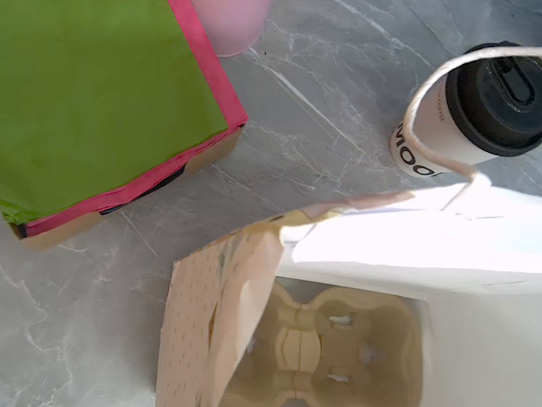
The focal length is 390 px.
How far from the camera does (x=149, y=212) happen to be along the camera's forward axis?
0.356 m

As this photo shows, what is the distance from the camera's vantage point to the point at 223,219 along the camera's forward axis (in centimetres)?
37.6

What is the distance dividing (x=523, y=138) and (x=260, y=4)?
238 mm

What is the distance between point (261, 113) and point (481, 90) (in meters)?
0.188

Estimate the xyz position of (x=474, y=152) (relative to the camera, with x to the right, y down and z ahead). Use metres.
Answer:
(0.162, -0.038, 0.353)

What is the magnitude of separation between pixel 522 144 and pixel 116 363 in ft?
1.224

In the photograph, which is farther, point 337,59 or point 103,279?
point 337,59

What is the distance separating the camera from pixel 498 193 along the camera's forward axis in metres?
0.133

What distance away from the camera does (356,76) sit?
0.452 metres

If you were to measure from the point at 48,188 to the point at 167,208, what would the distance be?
0.108m

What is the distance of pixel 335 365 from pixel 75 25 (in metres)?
0.355

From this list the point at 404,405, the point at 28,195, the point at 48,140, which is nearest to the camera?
the point at 28,195

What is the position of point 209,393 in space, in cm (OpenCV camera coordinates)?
(-1.5, 4.3, 9.1)

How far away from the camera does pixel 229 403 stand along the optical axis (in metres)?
0.310

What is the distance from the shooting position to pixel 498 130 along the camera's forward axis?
33.0cm

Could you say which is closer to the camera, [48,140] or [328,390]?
[48,140]

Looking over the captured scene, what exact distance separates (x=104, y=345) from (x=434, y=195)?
30.0 centimetres

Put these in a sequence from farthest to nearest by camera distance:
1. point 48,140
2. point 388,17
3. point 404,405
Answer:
point 388,17 → point 404,405 → point 48,140

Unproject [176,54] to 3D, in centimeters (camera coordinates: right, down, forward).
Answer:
(-8.7, -12.3, 33.9)

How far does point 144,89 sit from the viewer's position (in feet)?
1.080

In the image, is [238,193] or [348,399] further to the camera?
[238,193]

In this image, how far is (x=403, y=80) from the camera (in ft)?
1.537

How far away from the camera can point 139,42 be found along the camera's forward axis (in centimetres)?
33.5
